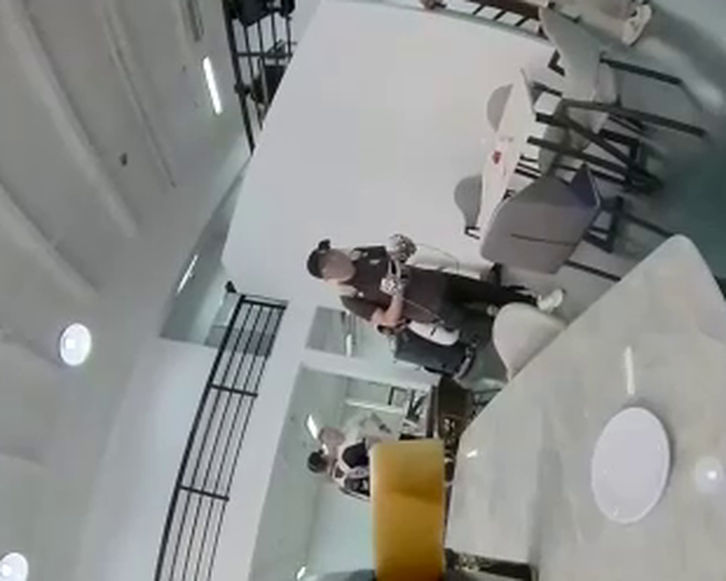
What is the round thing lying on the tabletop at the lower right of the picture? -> A white plate
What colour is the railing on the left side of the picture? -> Black
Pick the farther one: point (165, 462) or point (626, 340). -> Point (165, 462), I'd say.
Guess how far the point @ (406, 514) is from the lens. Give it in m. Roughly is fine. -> Maybe 0.09 meters.
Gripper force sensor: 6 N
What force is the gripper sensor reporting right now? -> 6 N
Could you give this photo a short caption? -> Sideways view of a bright room with tables
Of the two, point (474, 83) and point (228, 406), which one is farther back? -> I think point (228, 406).
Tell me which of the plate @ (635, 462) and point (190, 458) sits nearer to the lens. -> That's the plate @ (635, 462).
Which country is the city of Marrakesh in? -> Marrakesh is in Morocco.
